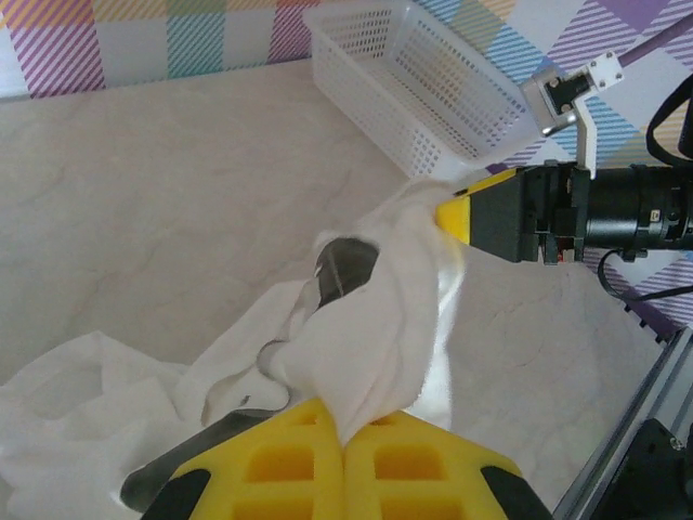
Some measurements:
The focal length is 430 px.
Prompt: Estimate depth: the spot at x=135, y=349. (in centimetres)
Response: 38

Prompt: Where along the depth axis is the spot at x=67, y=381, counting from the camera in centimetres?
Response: 35

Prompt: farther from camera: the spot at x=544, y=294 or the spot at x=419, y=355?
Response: spot at x=544, y=294

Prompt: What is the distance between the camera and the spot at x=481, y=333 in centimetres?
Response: 52

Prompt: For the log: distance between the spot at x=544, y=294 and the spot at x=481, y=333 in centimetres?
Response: 14

